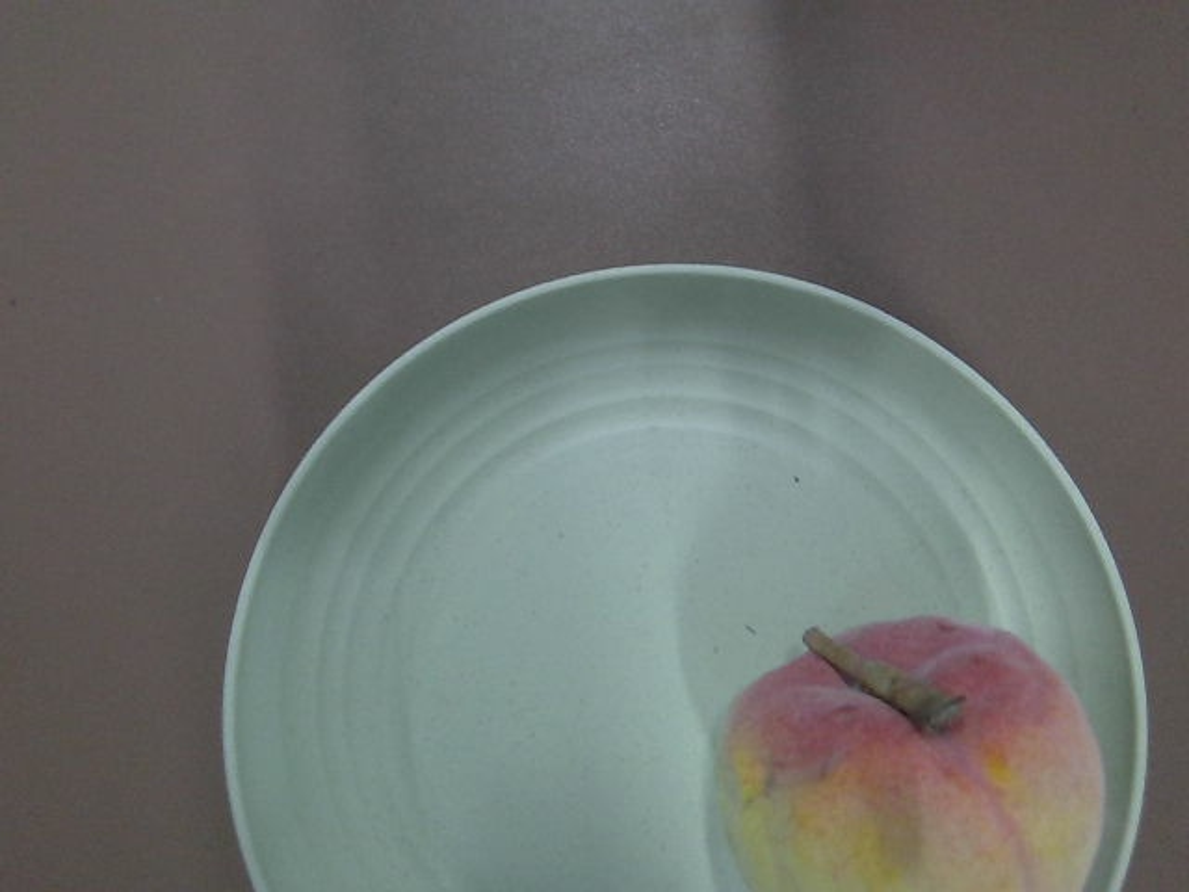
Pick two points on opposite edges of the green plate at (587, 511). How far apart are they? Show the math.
Real size ≈ 21.7 cm
Edges: (246, 578), (1119, 578)
Size in pixels = 1119 - 246 = 873 px
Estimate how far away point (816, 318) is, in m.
0.221
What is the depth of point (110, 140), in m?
0.253
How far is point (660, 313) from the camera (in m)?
0.226
